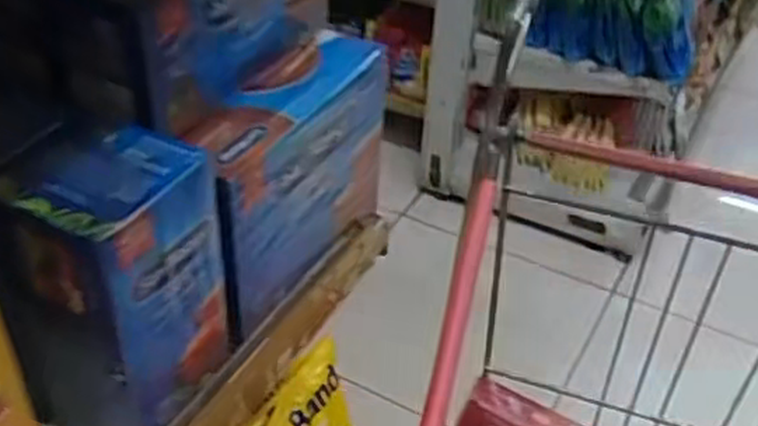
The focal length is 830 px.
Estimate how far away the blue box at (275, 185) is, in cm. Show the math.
Endpoints: (375, 43), (241, 339)
True span ~ 15.3 cm
Apparent span = sqrt((375 - 241)**2 + (339 - 43)**2) = 325 px
Distance = focal length * true span / apparent span = 830 * 15.3 / 325 = 39.1 cm
